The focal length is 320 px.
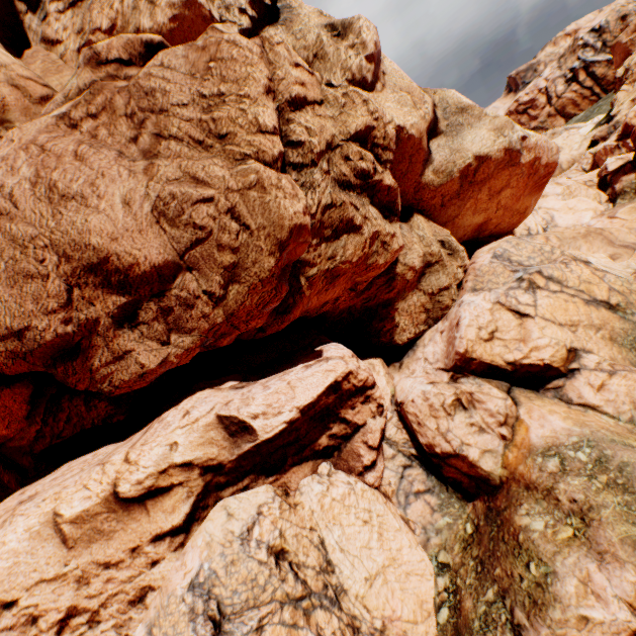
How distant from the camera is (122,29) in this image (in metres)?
11.7

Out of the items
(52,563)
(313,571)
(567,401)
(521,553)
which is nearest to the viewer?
(52,563)

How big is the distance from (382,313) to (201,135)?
978 centimetres

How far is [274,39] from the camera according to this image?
9.07 m

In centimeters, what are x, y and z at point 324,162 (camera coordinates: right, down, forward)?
(18, -473, 979)

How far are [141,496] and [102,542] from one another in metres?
1.28

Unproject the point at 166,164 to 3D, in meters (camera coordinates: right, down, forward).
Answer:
(-3.75, -3.80, 8.00)

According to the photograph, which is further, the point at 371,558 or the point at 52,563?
the point at 371,558

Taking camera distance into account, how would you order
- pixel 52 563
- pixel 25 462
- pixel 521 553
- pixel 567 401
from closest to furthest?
pixel 52 563
pixel 521 553
pixel 567 401
pixel 25 462

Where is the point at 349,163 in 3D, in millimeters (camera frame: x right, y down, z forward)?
(981, -4847, 10095)

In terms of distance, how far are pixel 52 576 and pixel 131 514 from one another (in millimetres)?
1845

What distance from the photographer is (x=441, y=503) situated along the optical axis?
474 inches

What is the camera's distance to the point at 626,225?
16494 millimetres

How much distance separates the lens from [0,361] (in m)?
8.07

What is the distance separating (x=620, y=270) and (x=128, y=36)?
2112cm

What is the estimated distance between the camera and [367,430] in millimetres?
11959

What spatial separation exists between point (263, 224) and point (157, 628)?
9842 mm

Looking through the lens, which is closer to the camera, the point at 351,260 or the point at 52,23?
the point at 351,260

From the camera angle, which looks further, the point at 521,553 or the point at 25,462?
the point at 25,462

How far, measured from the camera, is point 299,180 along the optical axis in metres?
9.61

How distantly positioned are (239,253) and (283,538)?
7.96m

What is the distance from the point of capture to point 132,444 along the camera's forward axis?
29.6 feet

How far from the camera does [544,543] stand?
26.4 feet
